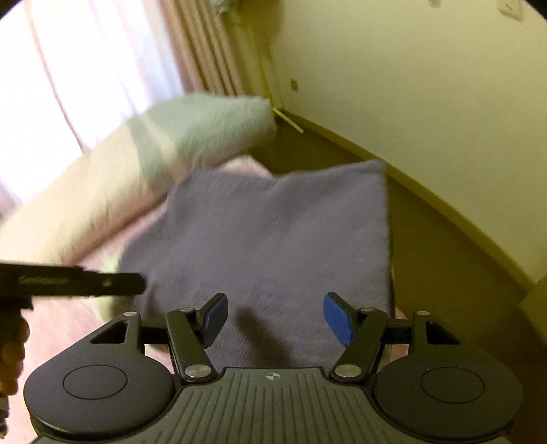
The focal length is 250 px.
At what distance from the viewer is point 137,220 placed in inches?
22.73

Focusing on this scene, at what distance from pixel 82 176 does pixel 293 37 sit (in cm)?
146.5

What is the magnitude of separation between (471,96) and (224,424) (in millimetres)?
1075

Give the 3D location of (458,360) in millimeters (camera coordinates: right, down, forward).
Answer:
(51, 35, 50)

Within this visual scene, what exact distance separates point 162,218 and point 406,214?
3.596 ft

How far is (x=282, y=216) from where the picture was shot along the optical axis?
21.6 centimetres

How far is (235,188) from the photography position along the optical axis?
0.751ft

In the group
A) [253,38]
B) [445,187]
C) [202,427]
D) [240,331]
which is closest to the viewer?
[202,427]

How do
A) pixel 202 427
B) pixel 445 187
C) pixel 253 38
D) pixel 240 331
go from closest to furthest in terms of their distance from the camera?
1. pixel 202 427
2. pixel 240 331
3. pixel 445 187
4. pixel 253 38

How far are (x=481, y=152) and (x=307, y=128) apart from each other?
4.140 feet

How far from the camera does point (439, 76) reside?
27.29 inches

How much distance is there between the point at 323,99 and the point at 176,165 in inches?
49.06

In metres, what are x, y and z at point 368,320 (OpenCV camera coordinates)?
(0.034, 0.032, 0.085)

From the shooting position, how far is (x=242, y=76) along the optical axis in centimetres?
156.0

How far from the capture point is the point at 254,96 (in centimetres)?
169.4

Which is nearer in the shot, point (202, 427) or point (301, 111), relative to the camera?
point (202, 427)

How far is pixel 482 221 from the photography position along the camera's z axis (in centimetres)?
83.7

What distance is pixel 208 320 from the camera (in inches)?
3.84

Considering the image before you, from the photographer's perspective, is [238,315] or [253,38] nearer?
[238,315]

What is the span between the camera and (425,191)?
107.8 centimetres

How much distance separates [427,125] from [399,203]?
0.404 m

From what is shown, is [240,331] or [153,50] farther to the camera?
[153,50]

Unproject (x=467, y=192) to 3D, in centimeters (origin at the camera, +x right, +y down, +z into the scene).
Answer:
(83.5, -17.9, 86.2)
